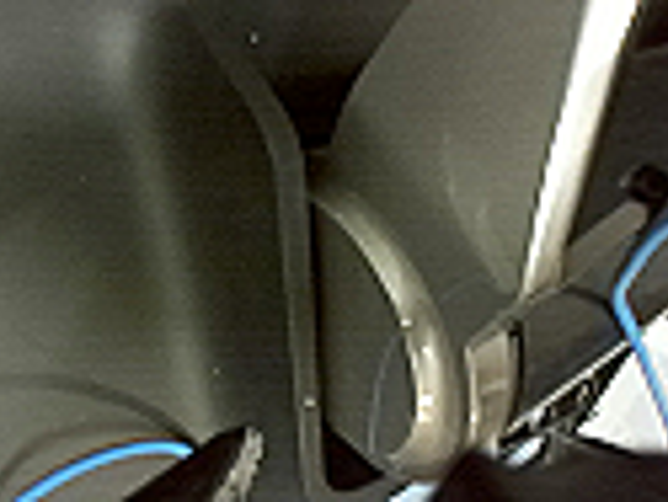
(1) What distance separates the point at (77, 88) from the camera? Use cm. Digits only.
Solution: 14.1
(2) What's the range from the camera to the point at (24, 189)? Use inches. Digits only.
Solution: 5.5
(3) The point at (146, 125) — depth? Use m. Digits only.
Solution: 0.152
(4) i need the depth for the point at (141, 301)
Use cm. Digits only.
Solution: 16.8
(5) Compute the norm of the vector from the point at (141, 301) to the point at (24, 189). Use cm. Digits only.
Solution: 5.2
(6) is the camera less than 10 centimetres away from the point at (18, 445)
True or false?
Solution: false
